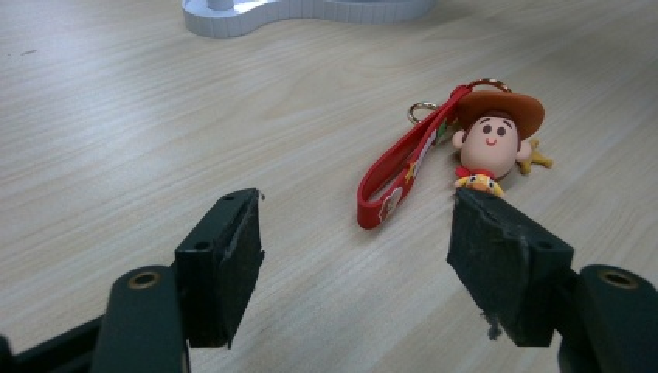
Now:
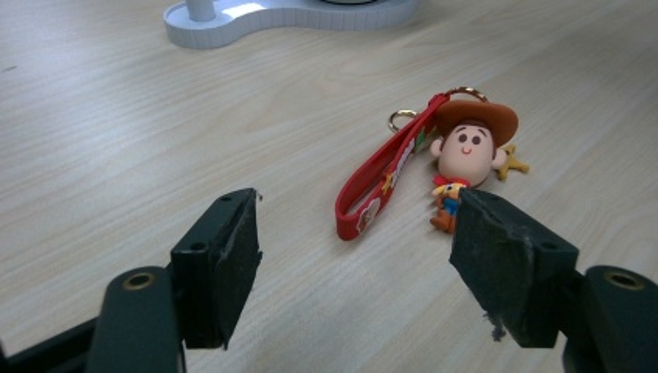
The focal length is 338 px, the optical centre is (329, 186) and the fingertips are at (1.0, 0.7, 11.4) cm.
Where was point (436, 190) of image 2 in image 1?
[459, 181]
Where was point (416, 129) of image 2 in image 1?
[438, 120]
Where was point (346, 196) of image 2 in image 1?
[368, 184]
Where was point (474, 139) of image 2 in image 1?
[498, 130]
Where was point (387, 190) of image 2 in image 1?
[409, 179]
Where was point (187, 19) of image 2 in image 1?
[205, 7]
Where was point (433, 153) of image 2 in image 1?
[455, 144]
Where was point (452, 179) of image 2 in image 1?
[475, 170]
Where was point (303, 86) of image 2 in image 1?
[321, 76]
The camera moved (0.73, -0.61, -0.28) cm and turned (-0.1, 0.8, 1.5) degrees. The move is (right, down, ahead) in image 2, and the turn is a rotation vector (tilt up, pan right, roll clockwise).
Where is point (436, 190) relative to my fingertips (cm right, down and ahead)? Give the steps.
Match in image 1: (459, 181)
Lens distortion: small
With the camera's turn undone = (459, 181) rotated by (0.1, -0.8, -1.5) degrees = (453, 177)
Shift in x = 453 - 436 = 17 px
Pixels from centre = 453 - 329 = 124 px
Depth = (focal length * move right - pixels from centre * move ahead) / shift = (338 * 0.73 - 124 * (-0.28)) / 17 = (246.74 - (-34.72)) / 17 = 281.46 / 17 = 16.6 cm
Right of the camera = (x - centre x) * depth / focal length = (436 - 329) * 16.6 / 338 = 5.3 cm
Down from the camera = (y - centre y) * depth / focal length = (190 - 186) * 16.6 / 338 = 0.2 cm
From the fingertips = (right, down, depth) - fingertips = (5.3, 0.2, 16.6) - (1.0, 0.7, 11.4) = (4.3, -0.5, 5.2) cm
Would closing now pinch that exact spot? no
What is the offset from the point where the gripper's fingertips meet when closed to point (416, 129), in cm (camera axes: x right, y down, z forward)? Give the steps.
Match in image 1: (438, 120)
Lens distortion: small
With the camera's turn undone = (438, 120) rotated by (0.1, -0.8, -1.5) degrees = (431, 117)
Shift in x = 431 - 416 = 15 px
Pixels from centre = 431 - 329 = 102 px
Depth = (focal length * move right - pixels from centre * move ahead) / shift = (338 * 0.73 - 102 * (-0.28)) / 15 = (246.74 - (-28.56)) / 15 = 275.3 / 15 = 18.4 cm
Right of the camera = (x - centre x) * depth / focal length = (416 - 329) * 18.4 / 338 = 4.7 cm
Down from the camera = (y - centre y) * depth / focal length = (129 - 186) * 18.4 / 338 = -3.1 cm
From the fingertips = (right, down, depth) - fingertips = (4.7, -3.1, 18.4) - (1.0, 0.7, 11.4) = (3.7, -3.8, 7.0) cm
Would closing now pinch that exact spot? no
